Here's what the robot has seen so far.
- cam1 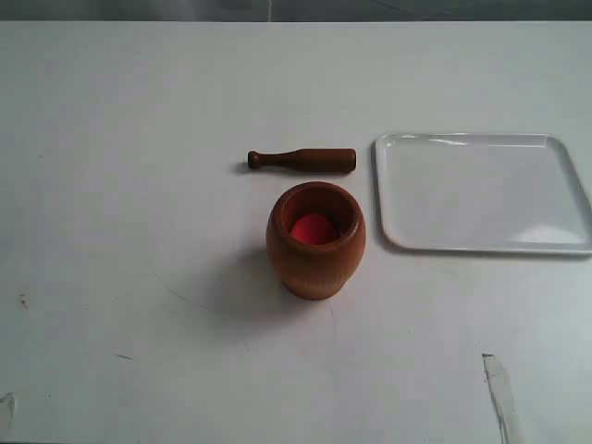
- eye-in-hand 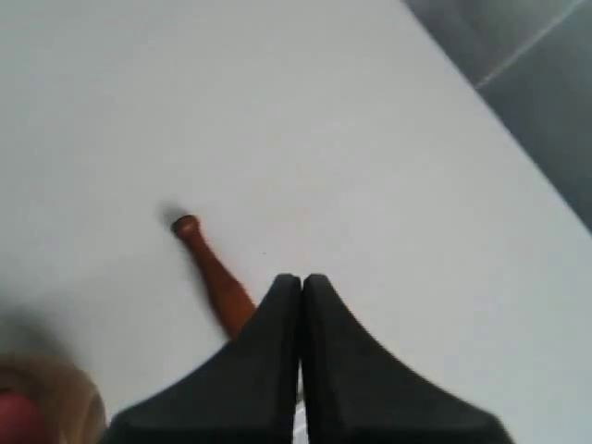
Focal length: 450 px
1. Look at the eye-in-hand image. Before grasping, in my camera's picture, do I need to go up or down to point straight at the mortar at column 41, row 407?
down
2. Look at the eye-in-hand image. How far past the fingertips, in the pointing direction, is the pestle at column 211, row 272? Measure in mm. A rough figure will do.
~238 millimetres
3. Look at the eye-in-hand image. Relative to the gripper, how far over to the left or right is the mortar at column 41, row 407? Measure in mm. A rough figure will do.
135 millimetres left
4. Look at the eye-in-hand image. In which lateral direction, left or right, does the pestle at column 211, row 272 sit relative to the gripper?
left
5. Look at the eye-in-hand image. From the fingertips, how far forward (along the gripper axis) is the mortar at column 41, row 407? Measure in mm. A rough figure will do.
~92 millimetres
